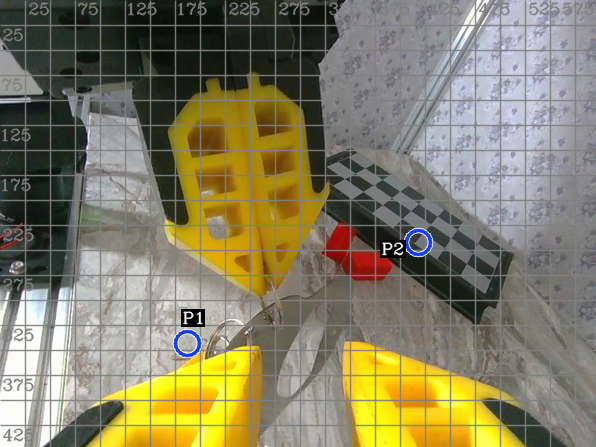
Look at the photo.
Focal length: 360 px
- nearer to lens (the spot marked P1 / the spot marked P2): spot marked P1
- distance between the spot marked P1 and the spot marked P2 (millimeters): 364
